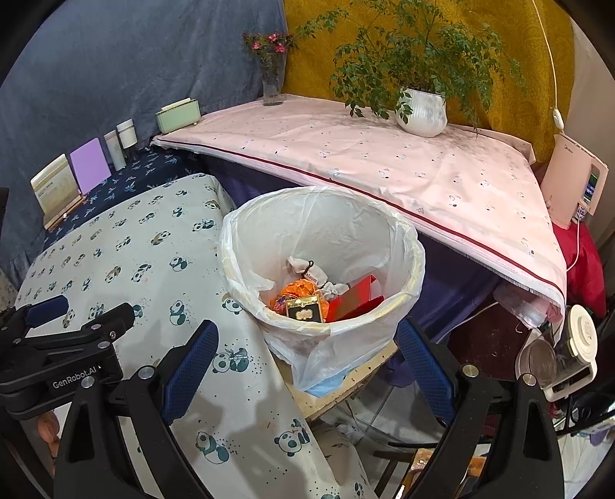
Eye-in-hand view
[request] Give a pixel on a black-and-gold packet, and its distance along the optical axis in mm.
[reply] column 305, row 310, 370 mm
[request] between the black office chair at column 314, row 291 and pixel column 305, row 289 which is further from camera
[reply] no black office chair in view
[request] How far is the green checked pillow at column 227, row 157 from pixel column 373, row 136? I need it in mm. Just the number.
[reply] no green checked pillow visible
[request] Determine the additional camera distance of the potted plant at column 422, row 111 over pixel column 226, row 296. I need it in mm. Just the number.
[reply] 256
